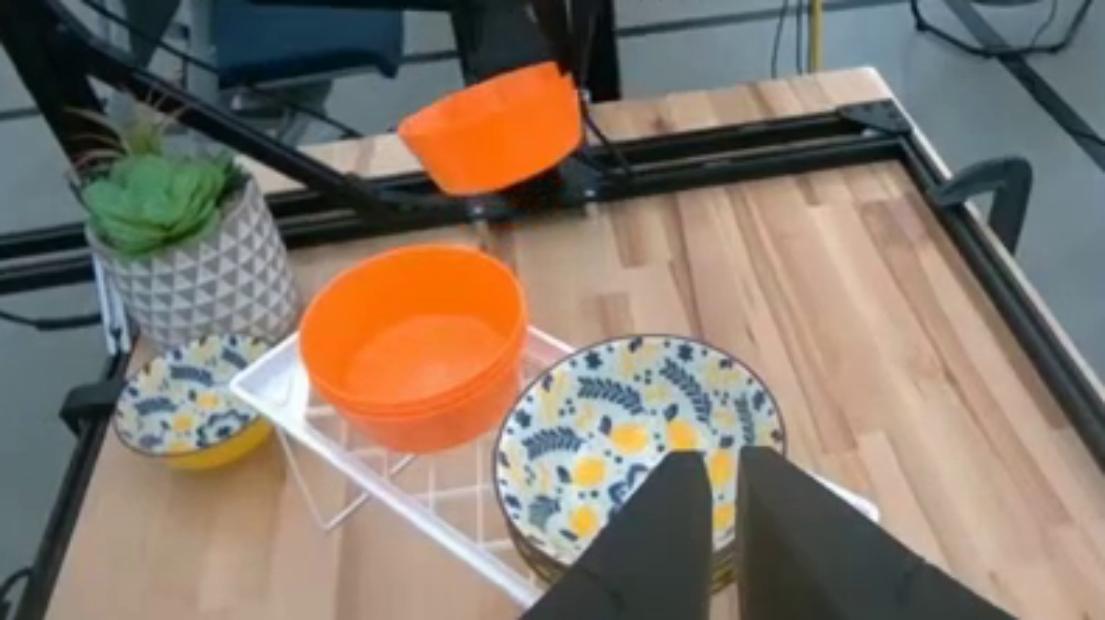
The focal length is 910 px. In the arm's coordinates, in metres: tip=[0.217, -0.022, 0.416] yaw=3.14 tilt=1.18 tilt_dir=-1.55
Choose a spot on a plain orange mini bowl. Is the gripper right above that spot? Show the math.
Plain orange mini bowl: pixel (410, 338)
Where the gripper would land: below the image
Gap right in the image: about -0.158 m
Gap up in the image: about 0.314 m
Image right, in the arm's axes = (cos(yaw), sin(yaw)) = (cos(3.14), sin(3.14)) = (-1.000, 0.002)
Image up, in the arm's axes = (-sin(yaw), cos(yaw)) = (-0.002, -1.000)
Move = gap right * image right + gap up * image up = -0.158 * (-1.000, 0.002) + 0.314 * (-0.002, -1.000) = (0.157, -0.314) m
New position = tip + move = (0.217, -0.022) + (0.157, -0.314) = (0.374, -0.336) m
Length of the move = sqrt(0.157^2 + (-0.314)^2) = 0.351 m
Lined up (within 0.02 m)? 0.351 >= 0.02, so no
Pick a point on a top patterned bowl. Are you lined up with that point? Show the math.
Top patterned bowl: pixel (649, 396)
Where the gripper would land: below the image
Gap right in the image: about -0.020 m
Gap up in the image: about 0.228 m
Image right, in the arm's axes = (cos(yaw), sin(yaw)) = (cos(3.14), sin(3.14)) = (-1.000, 0.002)
Image up, in the arm's axes = (-sin(yaw), cos(yaw)) = (-0.002, -1.000)
Move = gap right * image right + gap up * image up = -0.020 * (-1.000, 0.002) + 0.228 * (-0.002, -1.000) = (0.020, -0.228) m
New position = tip + move = (0.217, -0.022) + (0.020, -0.228) = (0.237, -0.250) m
Length of the move = sqrt(0.020^2 + (-0.228)^2) = 0.229 m
Lined up (within 0.02 m)? 0.229 >= 0.02, so no
